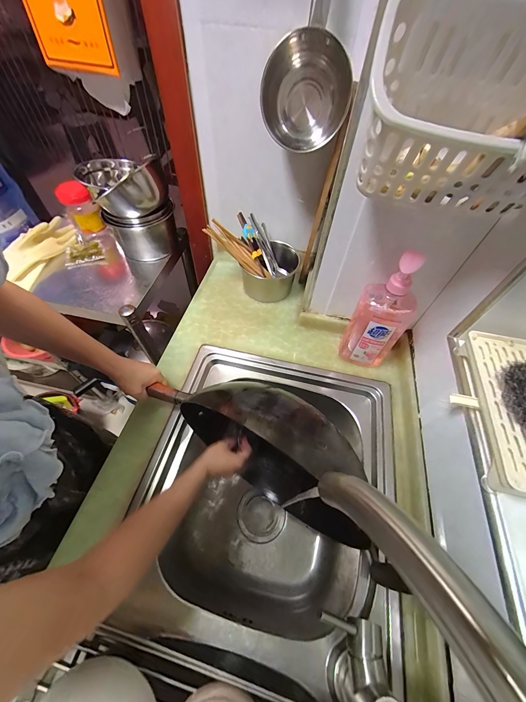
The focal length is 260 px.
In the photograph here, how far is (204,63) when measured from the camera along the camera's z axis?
1.708 feet

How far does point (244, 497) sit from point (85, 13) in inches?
39.82

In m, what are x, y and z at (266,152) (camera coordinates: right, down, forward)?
(0.008, -0.447, 0.593)

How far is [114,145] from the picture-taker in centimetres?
74.2

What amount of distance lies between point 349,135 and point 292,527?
0.761 meters

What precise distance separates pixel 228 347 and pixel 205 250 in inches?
15.55

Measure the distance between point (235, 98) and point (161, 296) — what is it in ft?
2.909

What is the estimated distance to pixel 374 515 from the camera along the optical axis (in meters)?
0.144

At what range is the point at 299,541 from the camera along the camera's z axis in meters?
0.599

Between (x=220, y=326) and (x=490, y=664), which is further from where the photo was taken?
(x=220, y=326)

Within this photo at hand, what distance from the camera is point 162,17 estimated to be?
1.562 feet

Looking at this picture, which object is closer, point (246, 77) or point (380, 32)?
point (380, 32)

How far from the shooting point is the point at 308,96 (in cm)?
52.0

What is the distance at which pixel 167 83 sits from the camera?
551 millimetres

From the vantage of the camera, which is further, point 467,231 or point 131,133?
point 131,133

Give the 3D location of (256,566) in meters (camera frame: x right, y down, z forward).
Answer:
(-0.014, 0.453, 0.555)

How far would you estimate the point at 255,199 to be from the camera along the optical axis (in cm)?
71.5

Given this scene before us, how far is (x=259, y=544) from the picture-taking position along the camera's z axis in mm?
582

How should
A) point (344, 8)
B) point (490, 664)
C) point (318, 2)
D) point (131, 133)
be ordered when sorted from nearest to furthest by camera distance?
point (490, 664), point (318, 2), point (344, 8), point (131, 133)

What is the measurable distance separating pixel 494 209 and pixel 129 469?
64.0 centimetres

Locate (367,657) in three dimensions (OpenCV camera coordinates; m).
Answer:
(0.122, 0.355, 0.306)

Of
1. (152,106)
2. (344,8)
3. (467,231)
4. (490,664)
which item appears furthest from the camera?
(152,106)

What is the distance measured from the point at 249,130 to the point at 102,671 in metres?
0.901
